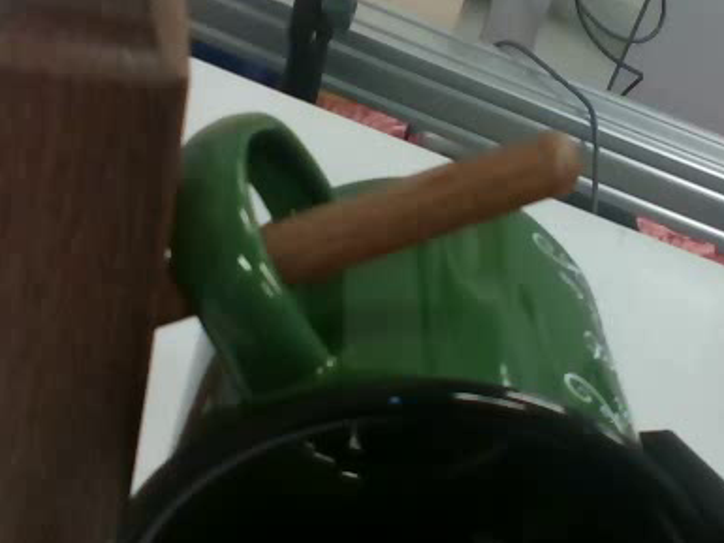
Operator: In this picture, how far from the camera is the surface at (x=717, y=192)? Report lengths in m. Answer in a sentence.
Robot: The camera sees the surface at (x=717, y=192) at a depth of 0.812 m.
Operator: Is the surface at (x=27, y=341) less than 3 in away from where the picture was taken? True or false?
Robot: False
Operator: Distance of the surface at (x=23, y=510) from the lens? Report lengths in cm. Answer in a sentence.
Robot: Measured from the camera, the surface at (x=23, y=510) is 16.6 cm away.
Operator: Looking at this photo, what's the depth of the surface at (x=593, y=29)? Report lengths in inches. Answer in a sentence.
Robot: Looking through the camera, the surface at (x=593, y=29) is about 36.7 in away.
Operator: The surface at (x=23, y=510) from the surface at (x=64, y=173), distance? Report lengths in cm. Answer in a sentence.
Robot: The 3D distance between the surface at (x=23, y=510) and the surface at (x=64, y=173) comes to 6.3 cm.
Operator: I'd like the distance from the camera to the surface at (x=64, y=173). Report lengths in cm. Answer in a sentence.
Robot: From the lens, the surface at (x=64, y=173) is about 12.4 cm away.
